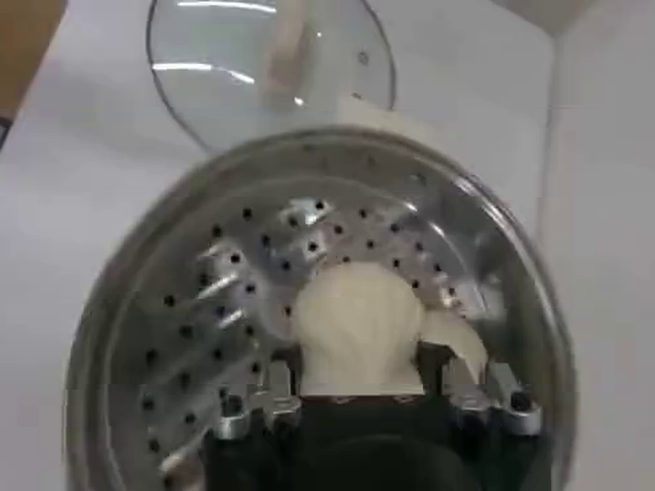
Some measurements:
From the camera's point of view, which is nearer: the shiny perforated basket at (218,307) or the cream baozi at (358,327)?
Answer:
the cream baozi
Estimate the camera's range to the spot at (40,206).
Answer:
about 411 millimeters
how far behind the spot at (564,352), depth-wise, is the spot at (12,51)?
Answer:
about 829 millimeters
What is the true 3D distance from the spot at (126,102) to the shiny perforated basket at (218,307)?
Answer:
about 282 millimeters
